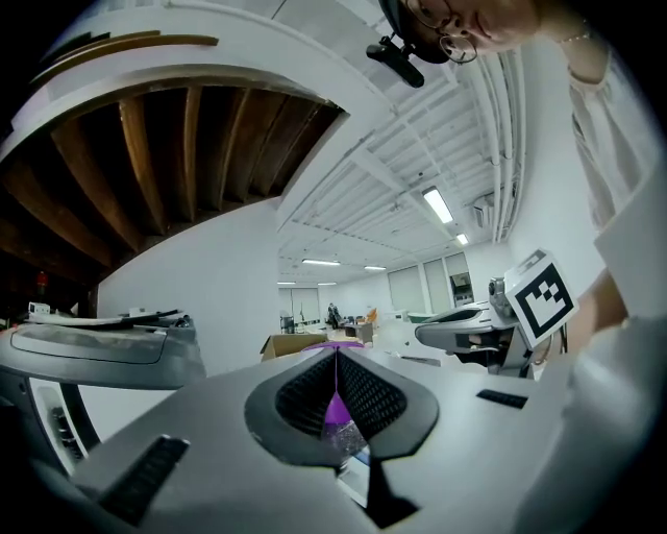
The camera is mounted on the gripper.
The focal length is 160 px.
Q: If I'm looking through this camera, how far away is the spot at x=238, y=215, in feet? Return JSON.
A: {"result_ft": 5.0}
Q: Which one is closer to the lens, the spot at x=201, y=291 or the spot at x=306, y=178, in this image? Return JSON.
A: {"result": "spot at x=201, y=291"}
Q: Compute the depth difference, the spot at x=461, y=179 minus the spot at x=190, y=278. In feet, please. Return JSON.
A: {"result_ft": 2.1}
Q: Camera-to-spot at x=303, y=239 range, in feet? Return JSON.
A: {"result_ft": 11.2}
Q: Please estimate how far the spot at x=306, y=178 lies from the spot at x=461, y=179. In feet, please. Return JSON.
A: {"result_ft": 7.3}
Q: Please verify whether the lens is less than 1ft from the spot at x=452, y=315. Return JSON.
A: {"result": true}
